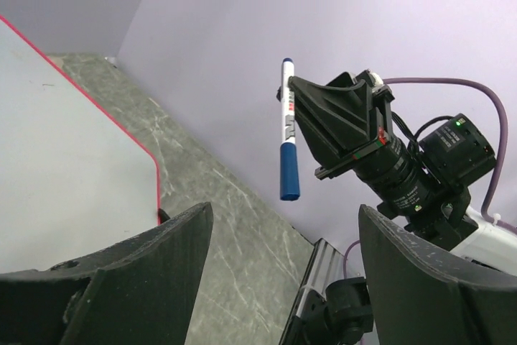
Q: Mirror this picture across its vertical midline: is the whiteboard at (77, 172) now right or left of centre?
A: Right.
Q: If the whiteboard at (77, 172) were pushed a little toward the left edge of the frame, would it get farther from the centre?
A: Yes.
